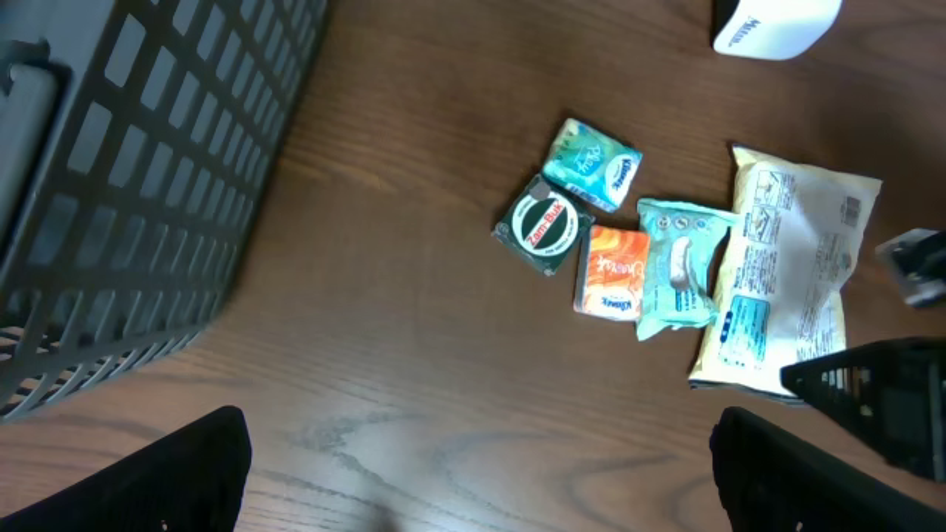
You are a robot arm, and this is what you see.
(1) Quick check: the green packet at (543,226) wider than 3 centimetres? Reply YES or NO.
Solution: YES.
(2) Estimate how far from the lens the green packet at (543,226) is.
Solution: Roughly 40.2 centimetres.
